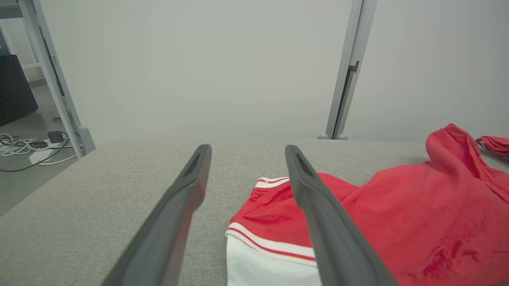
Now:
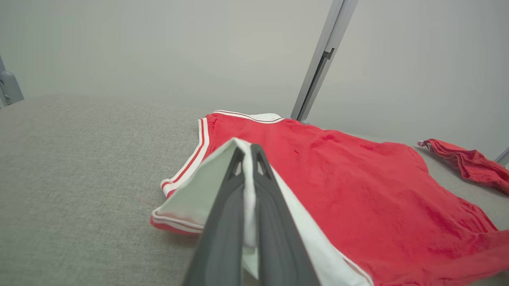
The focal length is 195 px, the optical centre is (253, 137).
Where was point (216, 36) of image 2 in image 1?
[245, 71]
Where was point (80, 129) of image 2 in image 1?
[147, 164]
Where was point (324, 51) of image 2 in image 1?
[349, 65]
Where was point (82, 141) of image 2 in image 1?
[151, 174]
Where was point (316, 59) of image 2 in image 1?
[342, 74]
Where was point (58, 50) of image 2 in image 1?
[121, 103]
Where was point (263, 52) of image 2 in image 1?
[289, 77]
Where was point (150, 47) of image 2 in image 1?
[192, 90]
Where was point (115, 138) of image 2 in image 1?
[175, 168]
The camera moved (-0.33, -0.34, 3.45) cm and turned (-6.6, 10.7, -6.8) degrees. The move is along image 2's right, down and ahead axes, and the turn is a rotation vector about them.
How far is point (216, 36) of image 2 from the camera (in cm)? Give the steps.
Match in image 1: (245, 71)
Lens distortion: small
Without the rotation = (245, 71) rotated by (6.6, -10.7, 6.8) degrees = (217, 40)
Shift in y = 40 − 36 = 4 px, too small to triangulate
Depth ≈ 58.3 cm
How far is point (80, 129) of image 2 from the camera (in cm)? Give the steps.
Match in image 1: (147, 164)
Lens distortion: too large to triangulate
Depth ≈ 27.1 cm
